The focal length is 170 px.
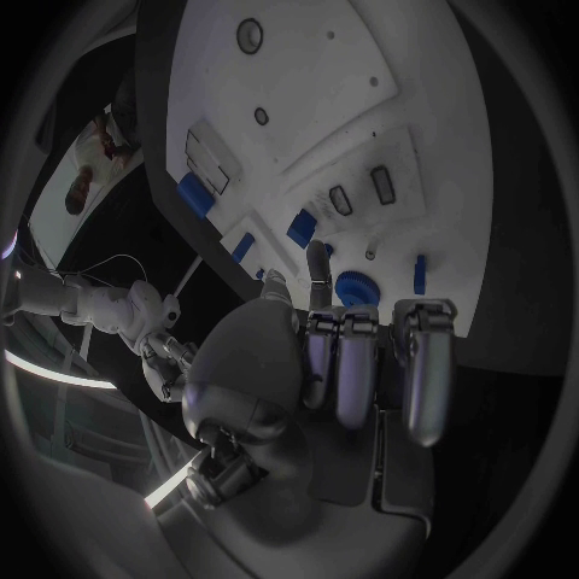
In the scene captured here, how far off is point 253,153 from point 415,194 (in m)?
0.14

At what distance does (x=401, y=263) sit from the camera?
0.14 meters

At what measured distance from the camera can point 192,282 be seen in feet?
3.77

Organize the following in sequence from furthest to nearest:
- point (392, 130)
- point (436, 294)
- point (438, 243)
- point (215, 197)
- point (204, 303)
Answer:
point (204, 303)
point (215, 197)
point (436, 294)
point (438, 243)
point (392, 130)

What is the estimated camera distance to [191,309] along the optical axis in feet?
3.56

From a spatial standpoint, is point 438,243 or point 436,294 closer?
point 438,243

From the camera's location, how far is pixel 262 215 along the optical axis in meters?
0.21

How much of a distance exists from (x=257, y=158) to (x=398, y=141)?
127 mm

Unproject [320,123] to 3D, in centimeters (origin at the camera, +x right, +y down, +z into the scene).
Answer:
(1.8, -8.8, 8.6)

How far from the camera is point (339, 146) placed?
0.10 metres

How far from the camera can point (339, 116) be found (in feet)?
0.25

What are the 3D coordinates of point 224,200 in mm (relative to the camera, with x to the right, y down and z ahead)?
(-104, -110, 224)

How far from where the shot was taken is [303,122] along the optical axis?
0.09 metres

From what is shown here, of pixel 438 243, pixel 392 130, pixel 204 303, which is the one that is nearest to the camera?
pixel 392 130

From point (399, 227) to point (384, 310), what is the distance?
11.5 cm

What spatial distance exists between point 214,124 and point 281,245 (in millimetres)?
151

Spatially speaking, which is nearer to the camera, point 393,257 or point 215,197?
point 393,257

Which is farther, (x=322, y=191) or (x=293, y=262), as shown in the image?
(x=293, y=262)

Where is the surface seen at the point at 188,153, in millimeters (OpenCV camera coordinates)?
(-126, -132, 149)

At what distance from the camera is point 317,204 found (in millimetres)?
138

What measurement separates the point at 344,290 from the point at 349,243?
0.183ft

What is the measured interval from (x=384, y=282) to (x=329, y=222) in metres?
0.09

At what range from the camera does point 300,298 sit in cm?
32.4
